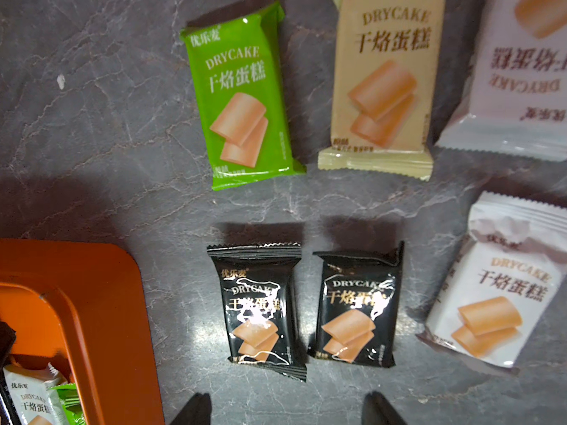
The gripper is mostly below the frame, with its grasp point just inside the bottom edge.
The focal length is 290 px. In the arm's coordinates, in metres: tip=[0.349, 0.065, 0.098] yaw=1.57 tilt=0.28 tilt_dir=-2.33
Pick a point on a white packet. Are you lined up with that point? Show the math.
White packet: at (526, 241)
Going straight down, the gripper lands at: (313, 295)
Gap right in the picture ≈ 0.104 m
Gap up in the picture ≈ 0.040 m
Picture right, in the arm's axes = (cos(yaw), sin(yaw)) = (cos(1.57), sin(1.57)) = (0.001, 1.000)
Picture up, in the arm's axes = (-sin(yaw), cos(yaw)) = (-1.000, 0.001)
Move = gap right * picture right + gap up * picture up = 0.104 * (0.001, 1.000) + 0.040 * (-1.000, 0.001) = (-0.040, 0.104) m
Target = tip + move = (0.349, 0.065) + (-0.040, 0.104) = (0.309, 0.169) m
Length of the move = sqrt((-0.040)^2 + 0.104^2) = 0.111 m
Lined up (within 0.02 m)? 0.111 >= 0.02, so no
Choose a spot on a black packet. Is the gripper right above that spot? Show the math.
Black packet: at (360, 292)
Going straight down, the gripper lands at: (313, 295)
Gap right in the picture ≈ 0.027 m
Gap up in the picture ≈ 0.011 m
Picture right, in the arm's axes = (cos(yaw), sin(yaw)) = (cos(1.57), sin(1.57)) = (0.001, 1.000)
Picture up, in the arm's axes = (-sin(yaw), cos(yaw)) = (-1.000, 0.001)
Move = gap right * picture right + gap up * picture up = 0.027 * (0.001, 1.000) + 0.011 * (-1.000, 0.001) = (-0.011, 0.027) m
Target = tip + move = (0.349, 0.065) + (-0.011, 0.027) = (0.338, 0.092) m
Length of the move = sqrt((-0.011)^2 + 0.027^2) = 0.029 m
Lined up (within 0.02 m)? 0.029 >= 0.02, so no
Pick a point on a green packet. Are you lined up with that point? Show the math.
Green packet: at (233, 50)
Going straight down, the gripper lands at: (313, 295)
Gap right in the picture ≈ -0.039 m
Gap up in the picture ≈ 0.122 m
Picture right, in the arm's axes = (cos(yaw), sin(yaw)) = (cos(1.57), sin(1.57)) = (0.001, 1.000)
Picture up, in the arm's axes = (-sin(yaw), cos(yaw)) = (-1.000, 0.001)
Move = gap right * picture right + gap up * picture up = -0.039 * (0.001, 1.000) + 0.122 * (-1.000, 0.001) = (-0.122, -0.039) m
Target = tip + move = (0.349, 0.065) + (-0.122, -0.039) = (0.227, 0.026) m
Length of the move = sqrt((-0.122)^2 + (-0.039)^2) = 0.128 m
Lined up (within 0.02 m)? 0.128 >= 0.02, so no
